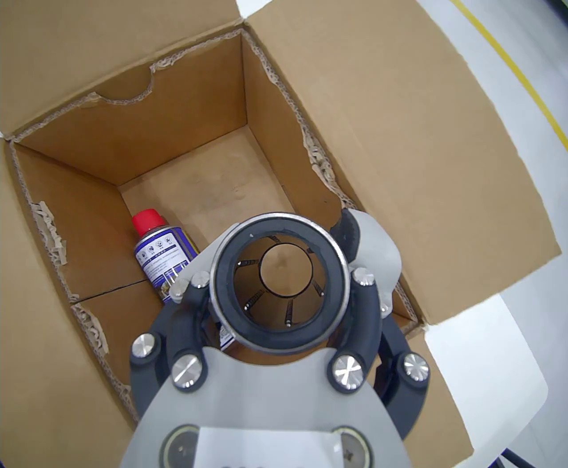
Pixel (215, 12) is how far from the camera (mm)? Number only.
163
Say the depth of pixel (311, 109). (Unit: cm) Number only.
17.0
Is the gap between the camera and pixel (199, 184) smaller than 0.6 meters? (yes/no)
Yes
